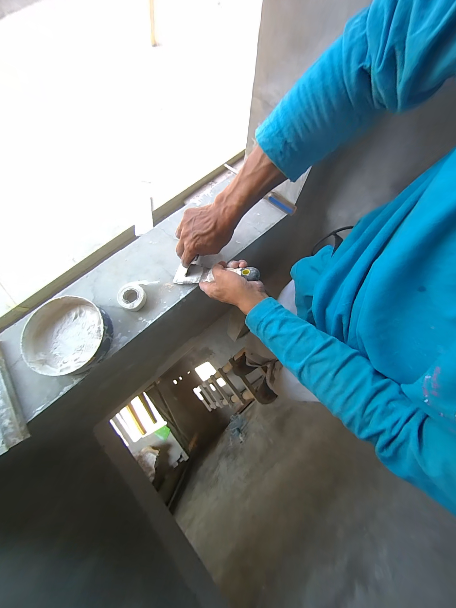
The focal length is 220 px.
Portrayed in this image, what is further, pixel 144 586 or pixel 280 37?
pixel 144 586

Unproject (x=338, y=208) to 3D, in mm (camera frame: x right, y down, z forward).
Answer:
(269, -233, 534)

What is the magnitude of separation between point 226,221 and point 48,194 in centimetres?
156.1

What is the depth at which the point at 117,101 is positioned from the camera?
148.8 cm

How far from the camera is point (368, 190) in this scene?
1.493 ft

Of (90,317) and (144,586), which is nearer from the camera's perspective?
(90,317)

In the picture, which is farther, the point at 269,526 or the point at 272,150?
the point at 269,526

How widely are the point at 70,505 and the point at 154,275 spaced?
70.0 centimetres

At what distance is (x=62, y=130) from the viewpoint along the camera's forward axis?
55.42 inches

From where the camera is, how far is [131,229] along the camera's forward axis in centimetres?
72.5

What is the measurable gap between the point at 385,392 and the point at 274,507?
4.584 ft

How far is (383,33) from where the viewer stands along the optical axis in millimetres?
181

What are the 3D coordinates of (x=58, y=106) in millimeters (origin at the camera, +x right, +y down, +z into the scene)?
(-1081, -1261, 1393)

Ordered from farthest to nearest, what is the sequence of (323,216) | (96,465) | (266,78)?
1. (96,465)
2. (323,216)
3. (266,78)

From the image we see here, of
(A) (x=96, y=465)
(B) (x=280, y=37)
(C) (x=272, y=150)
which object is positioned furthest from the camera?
(A) (x=96, y=465)

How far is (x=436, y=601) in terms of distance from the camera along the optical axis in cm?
54.4

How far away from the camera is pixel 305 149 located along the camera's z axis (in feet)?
0.893

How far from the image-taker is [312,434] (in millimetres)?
1430

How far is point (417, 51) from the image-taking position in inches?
6.39

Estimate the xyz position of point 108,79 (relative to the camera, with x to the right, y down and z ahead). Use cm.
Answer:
(-76.5, -144.1, 140.3)

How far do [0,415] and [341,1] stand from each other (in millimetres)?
785

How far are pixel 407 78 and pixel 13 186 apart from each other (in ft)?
6.123

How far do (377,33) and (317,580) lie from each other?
133.6 centimetres
